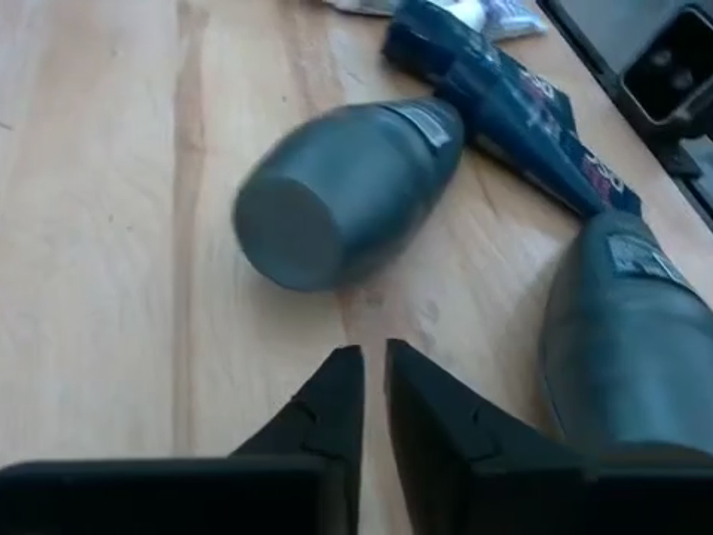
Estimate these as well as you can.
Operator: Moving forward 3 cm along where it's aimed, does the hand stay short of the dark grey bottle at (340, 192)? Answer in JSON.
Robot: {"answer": false}
